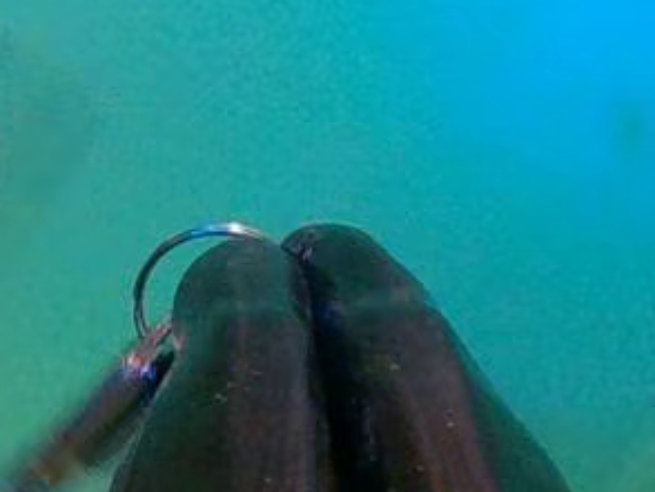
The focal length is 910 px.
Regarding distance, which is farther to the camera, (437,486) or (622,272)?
(622,272)

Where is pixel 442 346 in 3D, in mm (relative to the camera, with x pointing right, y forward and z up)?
(9, 75, -8)

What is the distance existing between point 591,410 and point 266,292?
0.210 ft

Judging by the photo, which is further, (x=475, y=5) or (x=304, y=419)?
(x=475, y=5)

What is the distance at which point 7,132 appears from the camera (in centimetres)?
15.2

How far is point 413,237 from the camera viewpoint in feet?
0.436

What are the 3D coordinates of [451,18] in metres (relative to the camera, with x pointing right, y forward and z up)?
(0.018, 0.135, 0.034)

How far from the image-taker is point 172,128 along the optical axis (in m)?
0.144

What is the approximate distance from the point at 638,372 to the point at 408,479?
0.070 metres

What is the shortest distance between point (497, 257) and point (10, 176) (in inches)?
3.24

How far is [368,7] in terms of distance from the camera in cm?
13.8

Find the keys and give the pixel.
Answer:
(32, 475)

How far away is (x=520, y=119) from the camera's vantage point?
0.432 feet

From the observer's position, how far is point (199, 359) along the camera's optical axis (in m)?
0.071

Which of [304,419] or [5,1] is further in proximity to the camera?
[5,1]

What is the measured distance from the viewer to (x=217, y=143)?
14.2cm

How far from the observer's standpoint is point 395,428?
0.221 feet

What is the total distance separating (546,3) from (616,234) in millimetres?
34
